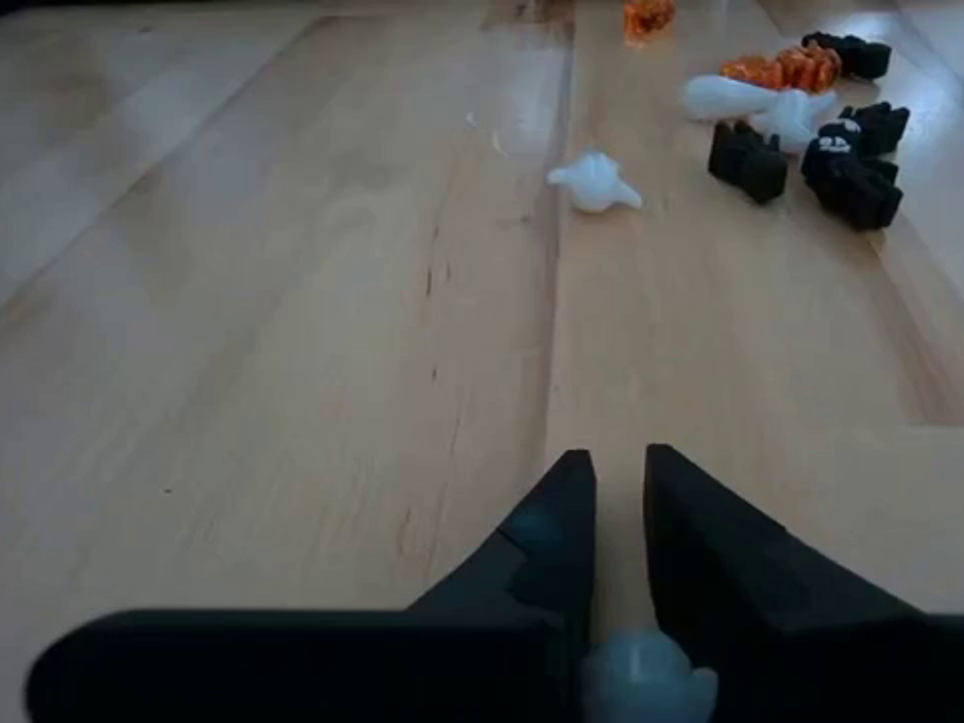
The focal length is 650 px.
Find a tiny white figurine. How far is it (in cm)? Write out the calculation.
Pixel: (719, 99)
Opposite edges: (681, 97), (776, 97)
Size in the image = 776 - 681 = 95 px
Physical size: about 2.8 cm
Depth = focal length * physical size / size in the image = 650 * 2.8 / 95 = 19.2 cm
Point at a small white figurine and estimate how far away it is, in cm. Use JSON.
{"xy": [591, 177], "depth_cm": 16.4}
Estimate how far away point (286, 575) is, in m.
0.09
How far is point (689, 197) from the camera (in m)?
0.17
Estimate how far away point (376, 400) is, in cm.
11.6
